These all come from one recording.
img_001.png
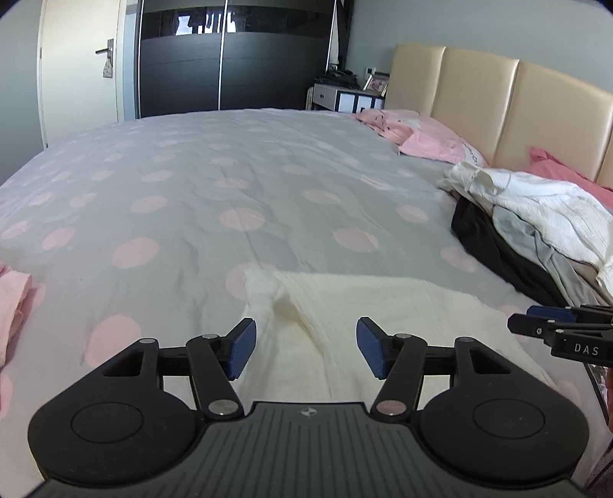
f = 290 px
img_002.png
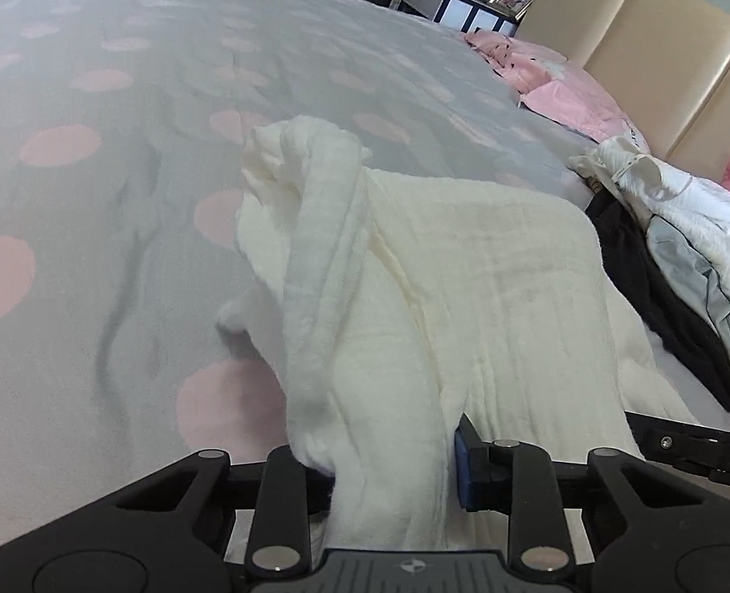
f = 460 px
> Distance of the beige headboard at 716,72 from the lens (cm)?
about 81.8 cm
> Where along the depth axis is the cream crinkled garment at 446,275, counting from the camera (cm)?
about 15.3 cm
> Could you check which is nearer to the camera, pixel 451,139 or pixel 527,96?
pixel 451,139
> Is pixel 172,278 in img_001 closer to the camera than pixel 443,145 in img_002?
yes
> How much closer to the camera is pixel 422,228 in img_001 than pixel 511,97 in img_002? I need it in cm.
42.3 cm
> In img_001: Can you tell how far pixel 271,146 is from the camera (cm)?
about 80.6 cm
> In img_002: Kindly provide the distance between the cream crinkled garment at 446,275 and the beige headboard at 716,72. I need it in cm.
about 123.6 cm
